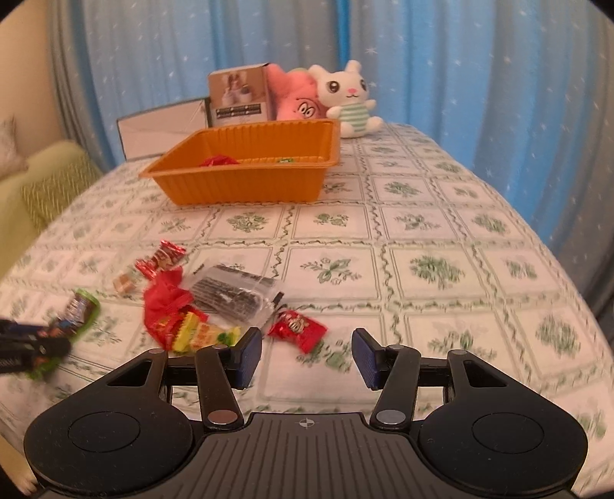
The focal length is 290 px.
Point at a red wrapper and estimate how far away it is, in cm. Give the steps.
Position in the image: (295, 328)
Edge pixels: (277, 320), (318, 341)
Apparent size = √((318 − 277)² + (341 − 320)²) = 46 px
Real size ≈ 3.3 cm
Distance = focal length × real size / apparent size = 290 × 3.3 / 46 = 20.8 cm
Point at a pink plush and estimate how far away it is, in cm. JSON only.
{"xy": [295, 89], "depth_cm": 56.7}
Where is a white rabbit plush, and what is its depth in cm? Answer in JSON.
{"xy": [342, 90], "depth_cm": 52.5}
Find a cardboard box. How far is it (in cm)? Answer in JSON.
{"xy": [240, 94], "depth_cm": 56.0}
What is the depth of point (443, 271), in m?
0.249
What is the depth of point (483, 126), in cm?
68.2
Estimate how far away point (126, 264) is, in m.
0.292
